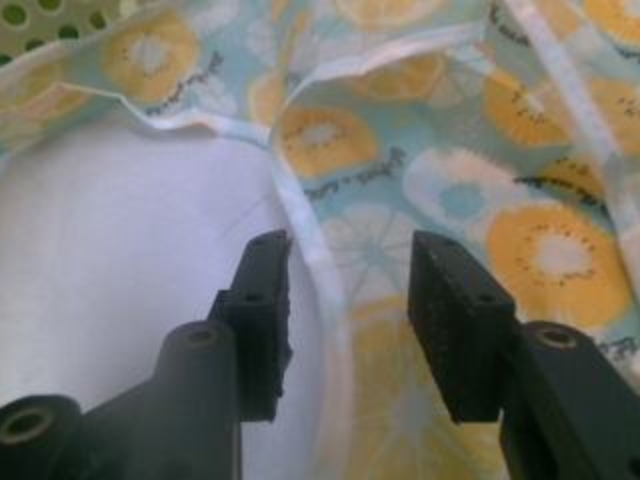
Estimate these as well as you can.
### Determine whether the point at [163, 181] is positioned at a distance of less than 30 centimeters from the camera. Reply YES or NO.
YES

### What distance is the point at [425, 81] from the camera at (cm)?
16.1 centimeters

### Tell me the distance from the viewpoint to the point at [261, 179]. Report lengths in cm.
16.9 centimeters

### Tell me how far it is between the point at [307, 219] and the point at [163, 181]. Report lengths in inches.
2.6 inches

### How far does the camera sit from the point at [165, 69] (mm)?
194 millimeters

